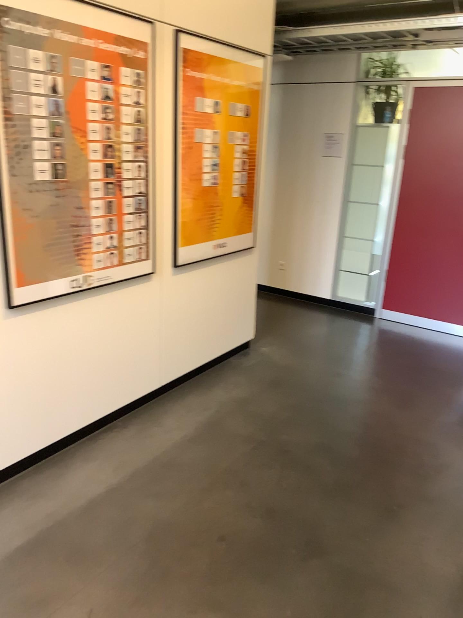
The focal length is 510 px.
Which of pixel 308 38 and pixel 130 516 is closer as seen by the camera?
pixel 130 516

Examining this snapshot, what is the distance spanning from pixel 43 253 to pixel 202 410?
1.40m

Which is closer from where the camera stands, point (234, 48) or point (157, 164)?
point (157, 164)

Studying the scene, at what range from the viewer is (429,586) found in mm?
1960

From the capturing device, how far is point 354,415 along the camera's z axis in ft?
10.5

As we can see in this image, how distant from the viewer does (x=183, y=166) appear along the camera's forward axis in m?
3.06

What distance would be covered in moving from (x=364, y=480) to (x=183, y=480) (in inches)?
35.5

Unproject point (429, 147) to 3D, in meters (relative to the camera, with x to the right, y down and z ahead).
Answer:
(1.72, -1.34, 4.46)

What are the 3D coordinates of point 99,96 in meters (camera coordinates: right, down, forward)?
(-0.62, -0.96, 2.41)

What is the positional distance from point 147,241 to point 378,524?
186cm

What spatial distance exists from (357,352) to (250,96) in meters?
2.12

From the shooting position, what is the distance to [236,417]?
3.11 m

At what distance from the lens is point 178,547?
6.85 ft

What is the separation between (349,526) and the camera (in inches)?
88.5

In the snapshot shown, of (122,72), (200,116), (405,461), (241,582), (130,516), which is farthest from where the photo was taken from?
(200,116)

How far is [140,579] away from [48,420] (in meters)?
0.98

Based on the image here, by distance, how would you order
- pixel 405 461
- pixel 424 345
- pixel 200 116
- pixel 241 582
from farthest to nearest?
pixel 424 345
pixel 200 116
pixel 405 461
pixel 241 582

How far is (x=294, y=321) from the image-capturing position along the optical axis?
4824 mm

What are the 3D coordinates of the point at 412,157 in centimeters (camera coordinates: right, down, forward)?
(161, -129, 455)

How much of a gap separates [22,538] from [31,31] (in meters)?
2.05

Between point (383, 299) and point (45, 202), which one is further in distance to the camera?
point (383, 299)

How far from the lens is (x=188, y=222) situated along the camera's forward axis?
3219 mm

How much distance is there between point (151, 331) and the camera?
3.14 metres
